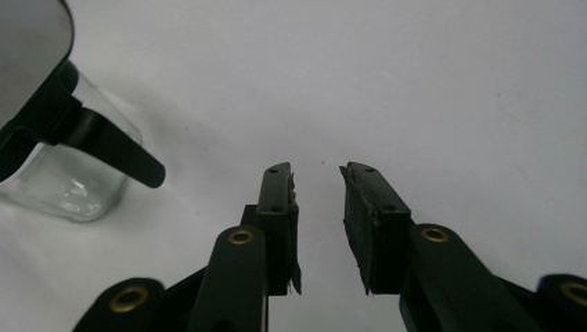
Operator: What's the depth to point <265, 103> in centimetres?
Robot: 21.6 centimeters
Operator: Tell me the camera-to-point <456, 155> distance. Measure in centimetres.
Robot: 19.1 centimeters
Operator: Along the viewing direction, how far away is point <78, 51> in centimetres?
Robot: 25.0 centimeters
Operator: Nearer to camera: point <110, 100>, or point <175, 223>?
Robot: point <175, 223>
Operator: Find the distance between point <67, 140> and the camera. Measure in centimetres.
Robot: 12.3 centimeters
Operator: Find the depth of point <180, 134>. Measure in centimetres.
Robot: 20.9 centimeters
